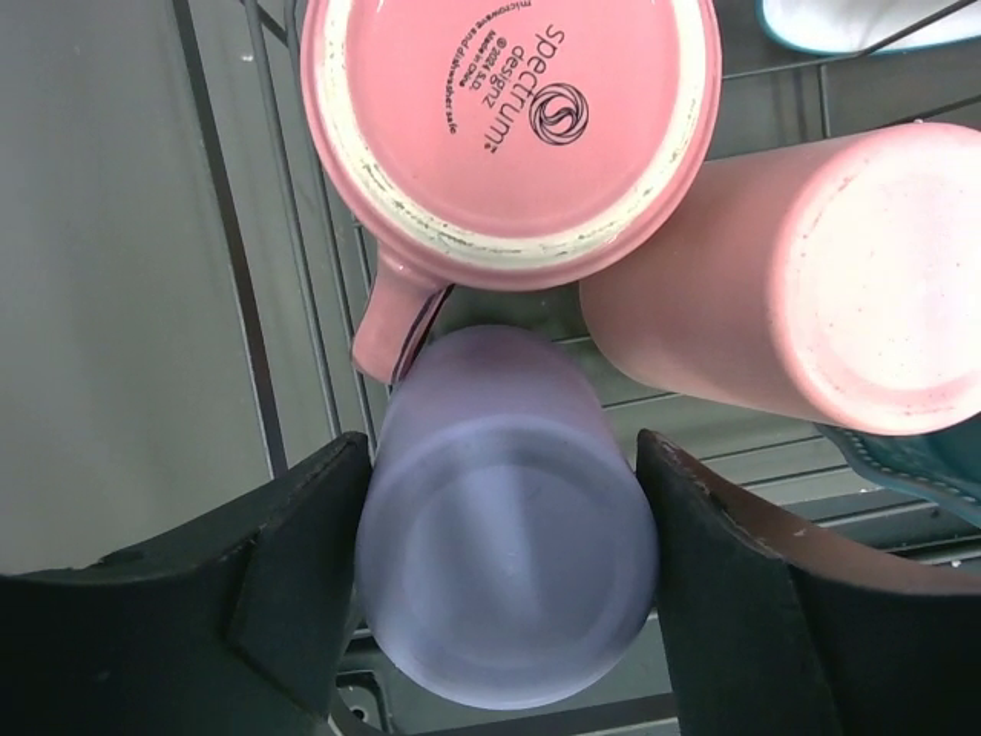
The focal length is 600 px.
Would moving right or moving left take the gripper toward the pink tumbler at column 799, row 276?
right

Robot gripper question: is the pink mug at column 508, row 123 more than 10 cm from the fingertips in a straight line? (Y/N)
N

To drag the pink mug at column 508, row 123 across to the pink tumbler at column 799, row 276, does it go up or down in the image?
down

